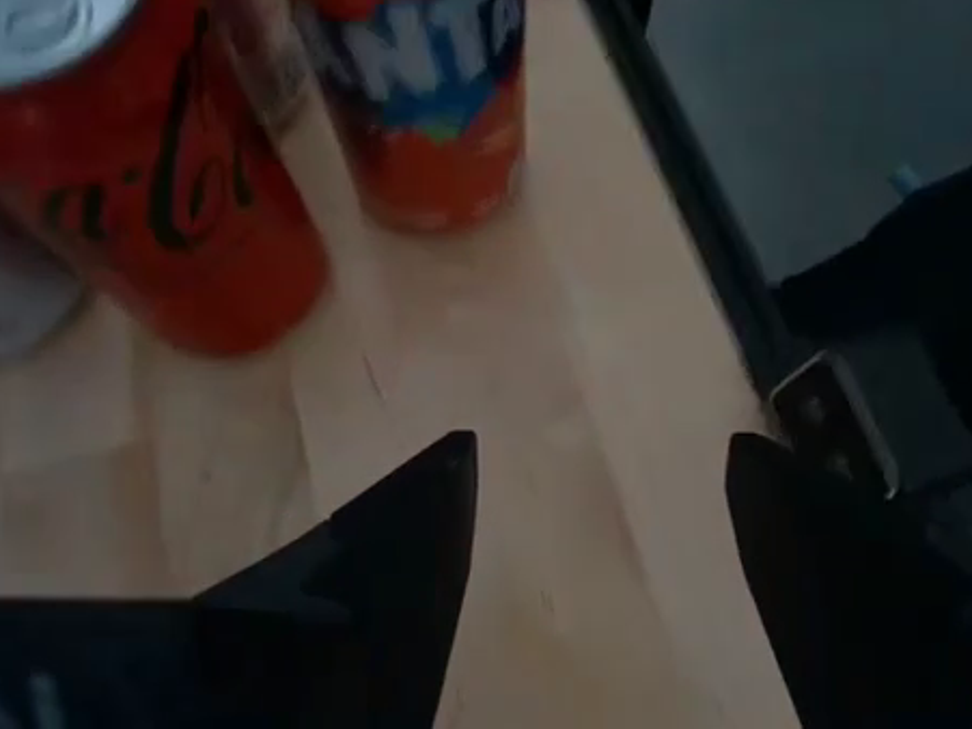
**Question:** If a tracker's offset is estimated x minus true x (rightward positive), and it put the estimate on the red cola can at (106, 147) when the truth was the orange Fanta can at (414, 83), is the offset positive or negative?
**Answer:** negative

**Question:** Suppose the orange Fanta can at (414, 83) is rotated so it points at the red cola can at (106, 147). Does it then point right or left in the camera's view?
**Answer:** left

